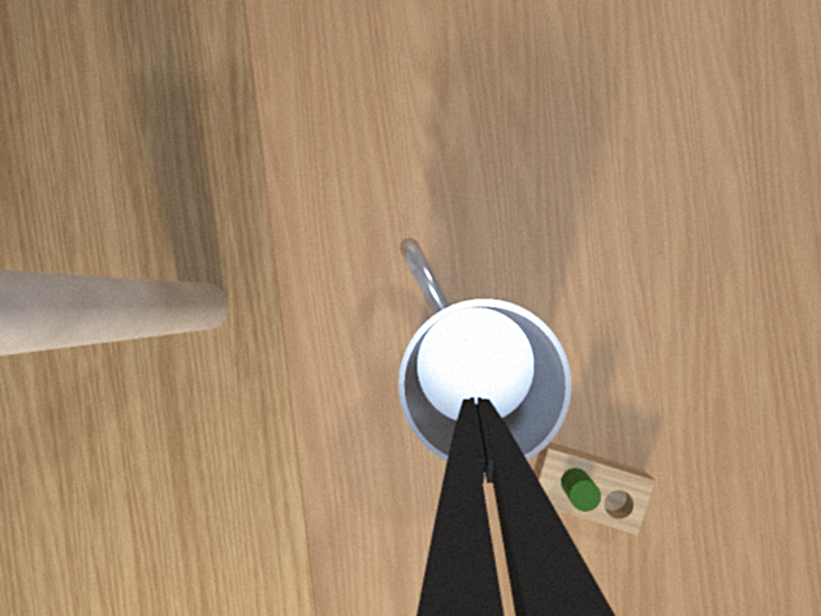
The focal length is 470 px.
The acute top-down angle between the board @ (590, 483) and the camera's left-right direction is 16 degrees.
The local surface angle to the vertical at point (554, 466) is 90 degrees.
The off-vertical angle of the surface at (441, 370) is 90 degrees.
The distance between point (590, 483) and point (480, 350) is 9.0 cm.
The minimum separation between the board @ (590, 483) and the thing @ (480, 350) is 2.2 cm.
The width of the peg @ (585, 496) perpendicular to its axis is 1.6 cm.
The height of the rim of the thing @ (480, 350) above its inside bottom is 6.2 cm.
